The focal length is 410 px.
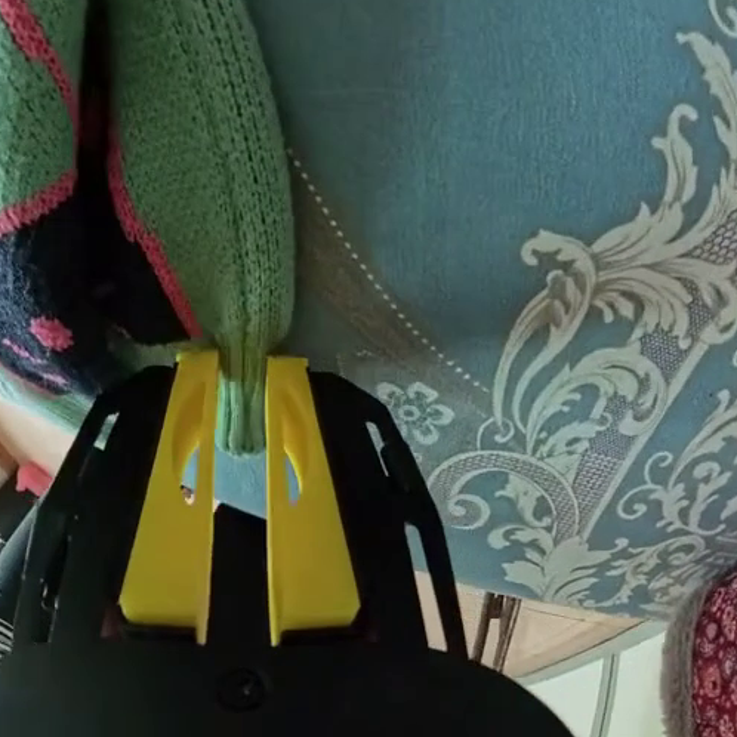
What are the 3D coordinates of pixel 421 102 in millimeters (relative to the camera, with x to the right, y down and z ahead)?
(19, -73, 105)

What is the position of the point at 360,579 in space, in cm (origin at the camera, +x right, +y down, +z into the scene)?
(0.0, 3.6, 6.7)

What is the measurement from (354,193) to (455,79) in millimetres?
47

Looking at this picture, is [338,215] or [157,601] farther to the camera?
[338,215]

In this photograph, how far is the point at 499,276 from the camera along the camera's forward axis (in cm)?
13.5

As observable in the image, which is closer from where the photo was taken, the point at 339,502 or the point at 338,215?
the point at 339,502

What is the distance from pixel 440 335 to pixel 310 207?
0.214 ft

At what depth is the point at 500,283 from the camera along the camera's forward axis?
13.6 centimetres

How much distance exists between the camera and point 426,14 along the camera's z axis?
88 millimetres

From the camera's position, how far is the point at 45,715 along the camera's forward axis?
0.096ft

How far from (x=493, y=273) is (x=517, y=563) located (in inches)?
7.08

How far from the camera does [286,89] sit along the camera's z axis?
10.7 centimetres

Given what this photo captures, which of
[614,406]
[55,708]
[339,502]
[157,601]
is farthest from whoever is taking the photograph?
[614,406]

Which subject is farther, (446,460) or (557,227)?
(446,460)

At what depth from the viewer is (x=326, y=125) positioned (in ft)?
0.37

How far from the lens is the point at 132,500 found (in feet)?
0.21

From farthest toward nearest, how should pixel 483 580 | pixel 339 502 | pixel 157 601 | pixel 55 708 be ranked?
pixel 483 580 → pixel 339 502 → pixel 157 601 → pixel 55 708

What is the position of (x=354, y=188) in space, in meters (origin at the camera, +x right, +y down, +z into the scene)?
(-0.002, -0.057, 0.126)

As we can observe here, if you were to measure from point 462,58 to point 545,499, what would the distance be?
183mm

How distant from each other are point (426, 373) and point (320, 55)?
11.8 cm

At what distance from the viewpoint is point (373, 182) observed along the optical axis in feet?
0.41

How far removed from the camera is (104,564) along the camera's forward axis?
2.13 inches

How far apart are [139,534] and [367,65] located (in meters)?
0.13
